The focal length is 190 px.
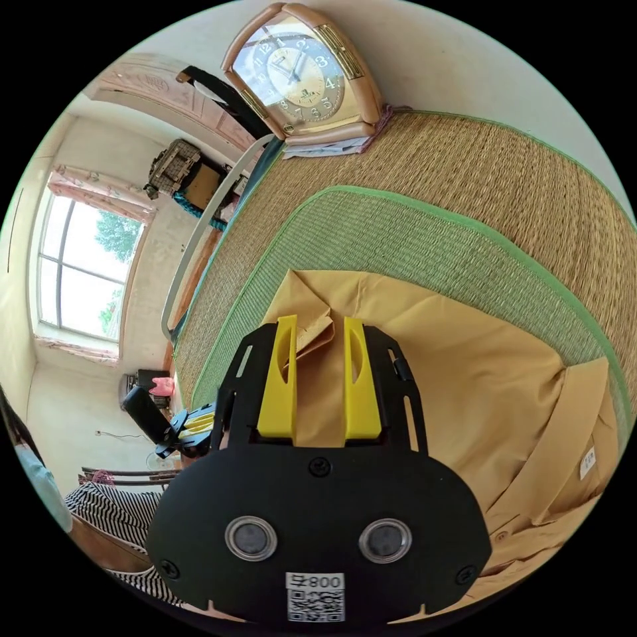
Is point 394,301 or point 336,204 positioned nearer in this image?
point 394,301

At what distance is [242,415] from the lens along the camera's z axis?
0.203 feet

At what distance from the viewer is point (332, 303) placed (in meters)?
0.19

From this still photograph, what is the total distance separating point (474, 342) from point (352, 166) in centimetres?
28.1

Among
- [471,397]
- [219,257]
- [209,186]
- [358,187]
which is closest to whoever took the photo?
[471,397]

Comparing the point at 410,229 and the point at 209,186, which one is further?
the point at 209,186

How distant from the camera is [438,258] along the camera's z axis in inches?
5.24

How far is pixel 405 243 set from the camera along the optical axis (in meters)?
0.16

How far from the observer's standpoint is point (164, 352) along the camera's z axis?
7.643 feet

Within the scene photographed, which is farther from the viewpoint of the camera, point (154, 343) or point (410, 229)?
point (154, 343)

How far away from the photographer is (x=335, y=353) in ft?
0.57

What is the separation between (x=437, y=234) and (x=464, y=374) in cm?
11.8

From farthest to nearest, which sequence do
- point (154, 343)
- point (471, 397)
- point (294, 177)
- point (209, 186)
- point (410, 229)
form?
1. point (154, 343)
2. point (209, 186)
3. point (294, 177)
4. point (410, 229)
5. point (471, 397)

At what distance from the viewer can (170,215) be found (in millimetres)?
1401

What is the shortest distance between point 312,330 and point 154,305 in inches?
109.58

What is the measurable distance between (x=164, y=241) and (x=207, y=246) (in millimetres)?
540

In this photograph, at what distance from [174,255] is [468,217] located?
8.457 feet

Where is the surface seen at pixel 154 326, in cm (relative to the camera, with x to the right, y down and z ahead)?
(-237.9, 5.1, 200.4)

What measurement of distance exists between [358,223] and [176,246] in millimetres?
2414

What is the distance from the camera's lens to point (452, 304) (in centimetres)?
11.2

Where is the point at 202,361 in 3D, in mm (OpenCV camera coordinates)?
(-282, 91, 382)

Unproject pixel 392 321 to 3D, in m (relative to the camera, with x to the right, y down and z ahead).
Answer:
(0.054, -0.001, 0.137)

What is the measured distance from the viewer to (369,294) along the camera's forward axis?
0.508 ft
